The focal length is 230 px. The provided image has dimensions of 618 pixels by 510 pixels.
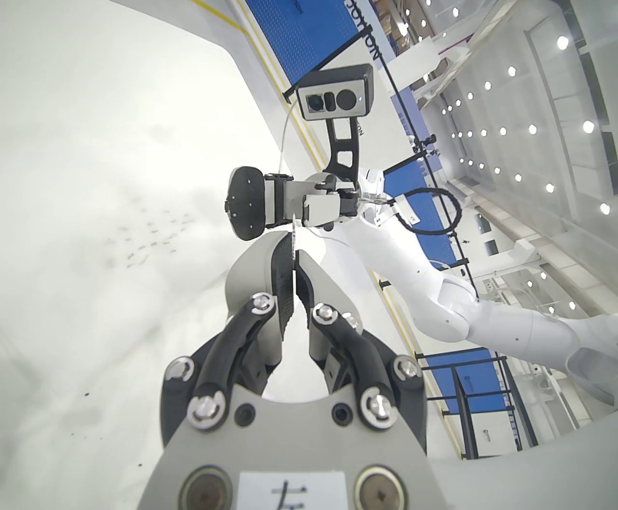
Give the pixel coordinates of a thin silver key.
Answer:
(293,239)

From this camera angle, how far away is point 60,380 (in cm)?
16.7

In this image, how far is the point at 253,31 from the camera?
246.7 cm

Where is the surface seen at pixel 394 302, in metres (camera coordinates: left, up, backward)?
(-1.522, -0.763, -3.716)

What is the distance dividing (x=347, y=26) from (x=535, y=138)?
5.191m

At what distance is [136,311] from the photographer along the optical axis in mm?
229

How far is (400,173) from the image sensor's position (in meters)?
2.664

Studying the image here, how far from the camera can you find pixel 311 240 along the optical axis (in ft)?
2.090

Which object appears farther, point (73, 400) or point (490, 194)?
point (490, 194)

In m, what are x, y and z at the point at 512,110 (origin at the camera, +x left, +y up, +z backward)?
(-4.874, 3.304, -4.878)

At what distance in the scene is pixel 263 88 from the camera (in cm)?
235.2

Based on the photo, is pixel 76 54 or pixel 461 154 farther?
pixel 461 154

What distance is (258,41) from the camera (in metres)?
2.496

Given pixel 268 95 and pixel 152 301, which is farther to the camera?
pixel 268 95

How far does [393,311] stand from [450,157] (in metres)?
5.530

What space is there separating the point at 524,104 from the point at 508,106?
0.465 m

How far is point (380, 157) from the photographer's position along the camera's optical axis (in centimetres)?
266.9

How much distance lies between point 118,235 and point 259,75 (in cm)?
281.3
